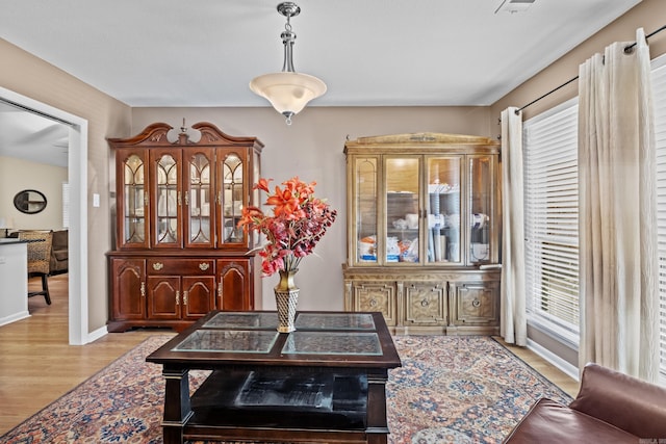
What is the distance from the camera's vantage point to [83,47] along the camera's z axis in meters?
2.92

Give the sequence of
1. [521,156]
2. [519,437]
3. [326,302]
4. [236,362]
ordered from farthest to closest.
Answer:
[326,302] > [521,156] > [236,362] > [519,437]

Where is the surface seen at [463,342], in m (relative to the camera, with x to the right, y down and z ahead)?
(1.26, 1.16, 3.71)

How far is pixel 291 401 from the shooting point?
6.93 ft

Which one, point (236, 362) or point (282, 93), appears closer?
point (236, 362)

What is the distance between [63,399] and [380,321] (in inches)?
86.2

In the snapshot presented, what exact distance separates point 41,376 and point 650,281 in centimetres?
417

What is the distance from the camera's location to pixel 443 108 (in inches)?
175

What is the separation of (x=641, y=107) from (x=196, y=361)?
272cm

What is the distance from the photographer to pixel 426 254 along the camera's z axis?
399 centimetres

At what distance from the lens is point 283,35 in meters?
2.42

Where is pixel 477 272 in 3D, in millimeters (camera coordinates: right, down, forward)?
(1462, 517, 3906)

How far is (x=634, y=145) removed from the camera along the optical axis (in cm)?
216

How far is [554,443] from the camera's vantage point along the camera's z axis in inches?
51.9

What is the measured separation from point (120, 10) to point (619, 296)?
3458 millimetres

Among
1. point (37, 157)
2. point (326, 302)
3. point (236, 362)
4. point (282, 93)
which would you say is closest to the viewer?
point (236, 362)

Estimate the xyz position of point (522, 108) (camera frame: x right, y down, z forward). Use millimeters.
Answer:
(1773, -1059, 3596)

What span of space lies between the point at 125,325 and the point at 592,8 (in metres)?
4.81

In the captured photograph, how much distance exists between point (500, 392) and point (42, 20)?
3.95m

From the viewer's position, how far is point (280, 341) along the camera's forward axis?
2152 mm

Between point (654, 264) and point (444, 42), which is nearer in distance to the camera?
point (654, 264)

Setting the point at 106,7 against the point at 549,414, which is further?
the point at 106,7

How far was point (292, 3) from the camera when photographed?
229cm
